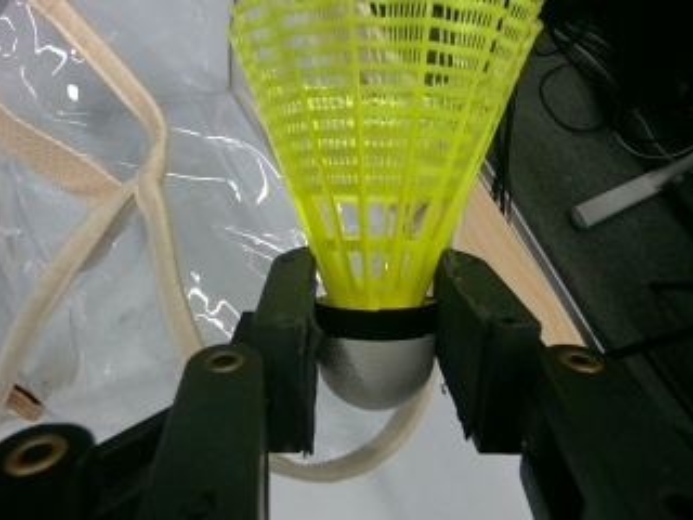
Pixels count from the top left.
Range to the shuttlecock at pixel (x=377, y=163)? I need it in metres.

About 0.082m.

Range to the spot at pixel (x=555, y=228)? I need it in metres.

About 1.310m.

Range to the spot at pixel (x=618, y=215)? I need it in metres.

About 1.397m.

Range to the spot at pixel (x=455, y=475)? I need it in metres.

About 0.329m.

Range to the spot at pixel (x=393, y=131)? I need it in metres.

About 0.079m.

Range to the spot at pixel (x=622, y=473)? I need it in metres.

About 0.050m.

